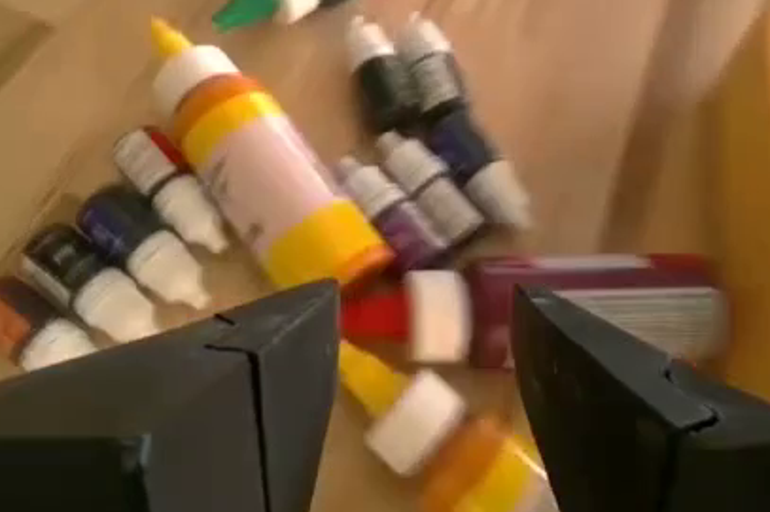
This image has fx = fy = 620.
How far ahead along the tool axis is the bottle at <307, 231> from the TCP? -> 2.7 in
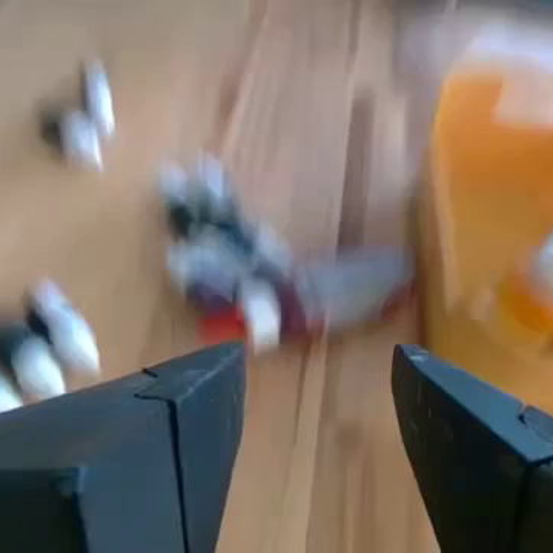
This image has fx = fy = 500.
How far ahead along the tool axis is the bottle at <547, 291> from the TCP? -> 3.7 in
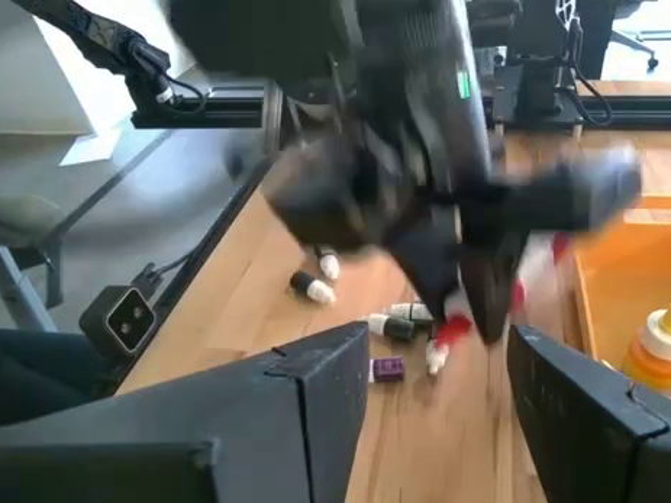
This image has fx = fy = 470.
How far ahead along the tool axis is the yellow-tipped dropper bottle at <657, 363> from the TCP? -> 5.5 in
